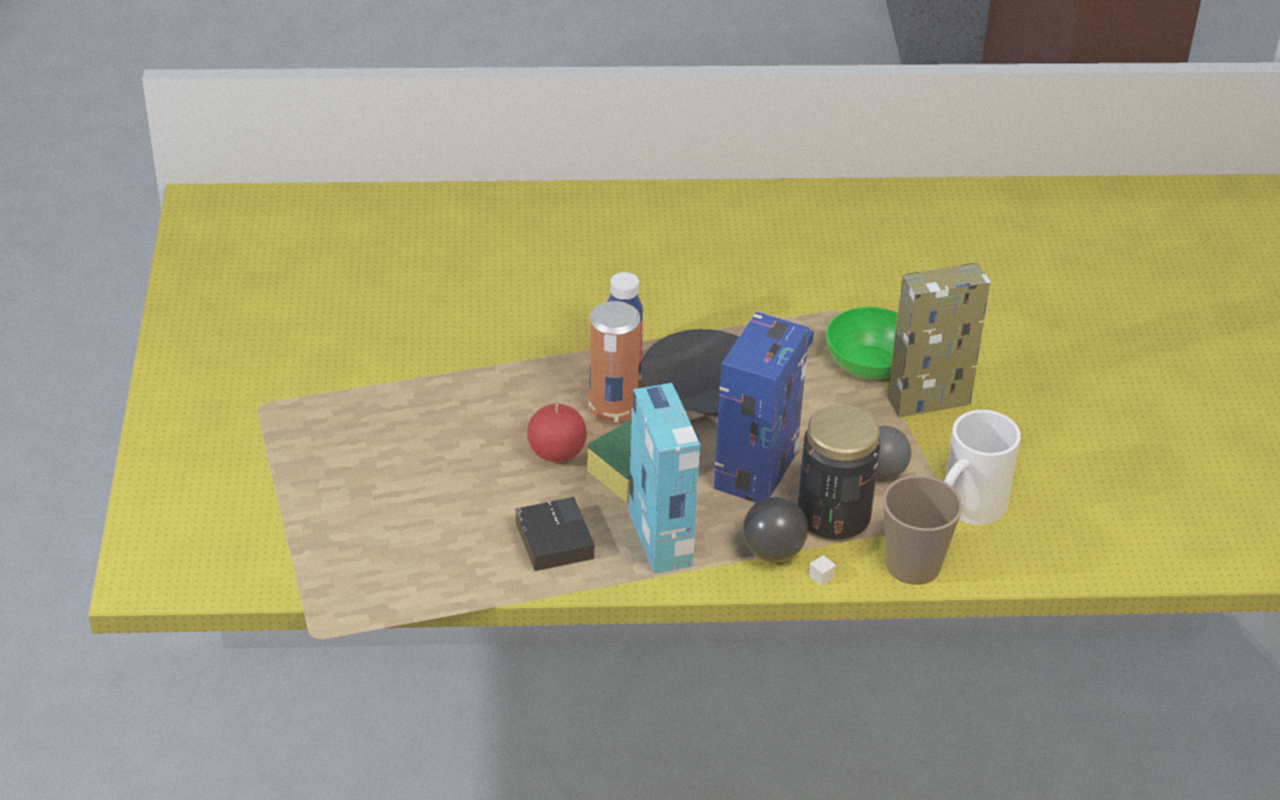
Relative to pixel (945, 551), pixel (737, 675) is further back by 1.04 meters.
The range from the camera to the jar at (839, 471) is 2.29 meters.
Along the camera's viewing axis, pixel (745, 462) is 2.37 meters out.
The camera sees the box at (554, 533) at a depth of 2.33 meters.
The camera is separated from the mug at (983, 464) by 2.33 meters.
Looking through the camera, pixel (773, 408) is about 2.30 meters away.
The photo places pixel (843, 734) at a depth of 3.26 meters.
